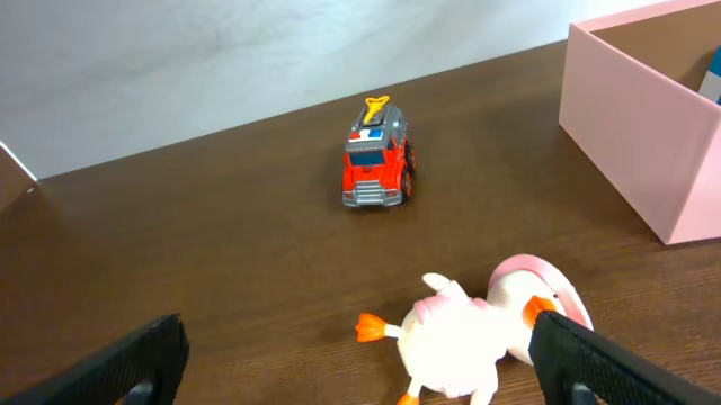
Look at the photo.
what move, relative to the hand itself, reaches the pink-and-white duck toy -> Right 2.0in, down 2.9in, forward 2.8in.
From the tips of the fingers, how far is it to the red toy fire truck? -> 9.4in.
